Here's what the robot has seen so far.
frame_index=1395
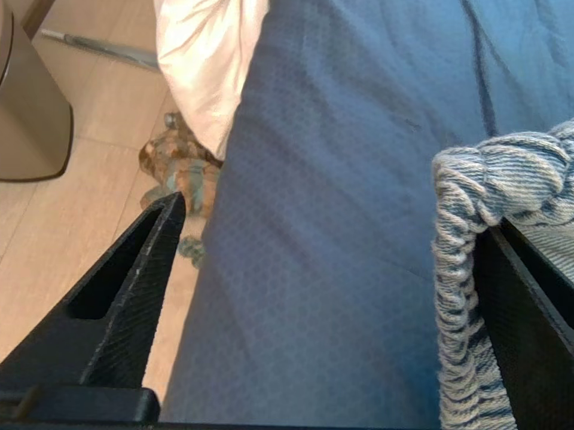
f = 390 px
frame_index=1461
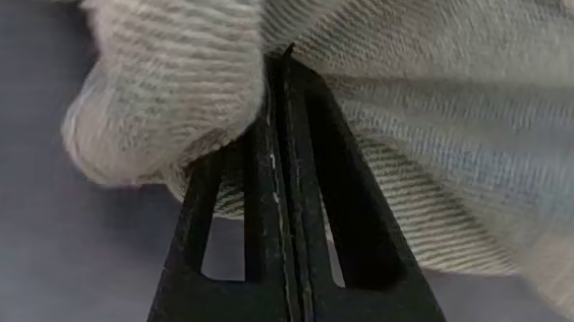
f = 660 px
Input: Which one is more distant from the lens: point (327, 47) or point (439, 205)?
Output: point (439, 205)
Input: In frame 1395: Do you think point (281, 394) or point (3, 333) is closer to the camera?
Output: point (281, 394)
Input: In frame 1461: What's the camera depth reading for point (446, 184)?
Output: 15.0 cm
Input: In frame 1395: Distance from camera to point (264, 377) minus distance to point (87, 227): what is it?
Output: -68.9 cm
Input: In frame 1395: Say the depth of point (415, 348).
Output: 22.6 cm
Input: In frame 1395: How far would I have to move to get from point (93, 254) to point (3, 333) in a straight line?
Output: 23.5 cm
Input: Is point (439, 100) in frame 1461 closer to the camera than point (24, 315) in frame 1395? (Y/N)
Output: Y
